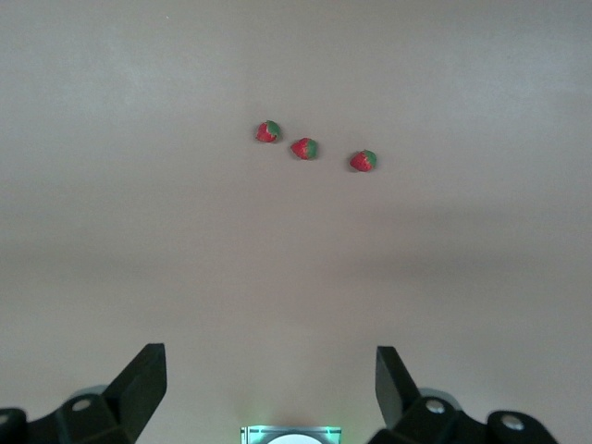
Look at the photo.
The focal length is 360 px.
How far does the hand have to reach forward to get level with the small red strawberry at x=364, y=161 (cm)? No need to be exact.
=> 39 cm.
Estimate the left/right move needed to align the gripper with the small red strawberry at x=364, y=161. Measure in cm. No need to be exact.
=> Right: 11 cm.
